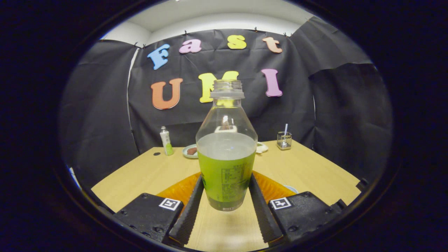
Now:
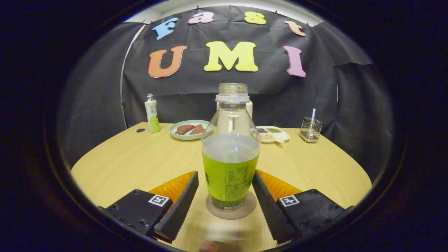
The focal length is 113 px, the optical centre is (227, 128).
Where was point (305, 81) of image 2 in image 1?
[282, 98]
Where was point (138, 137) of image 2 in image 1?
[156, 159]
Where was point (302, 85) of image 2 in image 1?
[280, 102]
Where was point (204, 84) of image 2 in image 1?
[201, 114]
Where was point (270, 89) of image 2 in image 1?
[253, 112]
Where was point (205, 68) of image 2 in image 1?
[201, 100]
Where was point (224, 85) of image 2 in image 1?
moved
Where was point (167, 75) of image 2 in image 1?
[170, 107]
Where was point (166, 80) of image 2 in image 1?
[170, 111]
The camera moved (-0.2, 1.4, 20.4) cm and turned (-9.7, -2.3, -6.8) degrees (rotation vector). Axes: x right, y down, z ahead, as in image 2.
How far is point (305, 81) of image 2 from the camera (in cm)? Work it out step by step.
In image 1: (282, 98)
Lens distortion: too large to triangulate
Depth by eye: about 56.7 cm
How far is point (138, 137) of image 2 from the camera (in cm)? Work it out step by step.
In image 1: (156, 159)
Lens distortion: too large to triangulate
Depth by eye: about 40.4 cm
